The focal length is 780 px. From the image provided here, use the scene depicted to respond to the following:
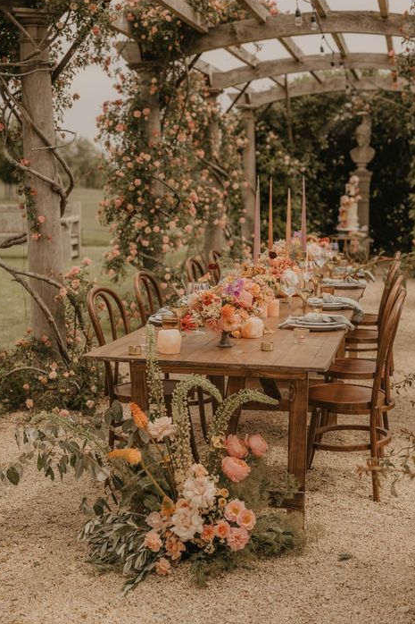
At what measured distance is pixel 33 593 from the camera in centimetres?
268

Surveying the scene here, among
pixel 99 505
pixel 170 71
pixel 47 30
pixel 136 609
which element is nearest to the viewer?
pixel 136 609

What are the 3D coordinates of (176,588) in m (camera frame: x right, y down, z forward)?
(-0.11, 0.95, 2.68)

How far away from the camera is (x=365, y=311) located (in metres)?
8.46

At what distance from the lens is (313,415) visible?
3727 millimetres

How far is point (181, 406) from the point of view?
2.86 meters

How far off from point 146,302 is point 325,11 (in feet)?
9.97

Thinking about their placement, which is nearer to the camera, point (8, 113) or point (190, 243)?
point (8, 113)

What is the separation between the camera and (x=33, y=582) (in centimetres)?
276

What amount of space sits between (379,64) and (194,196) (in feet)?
10.6

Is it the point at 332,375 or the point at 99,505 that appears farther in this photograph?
the point at 332,375

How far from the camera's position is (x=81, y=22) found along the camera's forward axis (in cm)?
455

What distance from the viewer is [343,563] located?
2.87 metres

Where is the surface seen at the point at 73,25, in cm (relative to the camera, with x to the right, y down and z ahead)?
(-78, -168, 457)

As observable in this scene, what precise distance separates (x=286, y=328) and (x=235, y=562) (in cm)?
124

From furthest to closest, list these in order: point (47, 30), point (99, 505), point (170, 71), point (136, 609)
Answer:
point (170, 71) > point (47, 30) > point (99, 505) > point (136, 609)

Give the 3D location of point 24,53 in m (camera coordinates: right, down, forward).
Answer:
(-1.08, -1.52, 4.60)

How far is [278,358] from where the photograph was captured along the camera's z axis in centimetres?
305

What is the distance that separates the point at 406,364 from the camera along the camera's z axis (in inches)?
247

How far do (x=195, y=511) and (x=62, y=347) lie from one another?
2.32 meters

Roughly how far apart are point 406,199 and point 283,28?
20.0 ft

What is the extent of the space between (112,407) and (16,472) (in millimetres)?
523
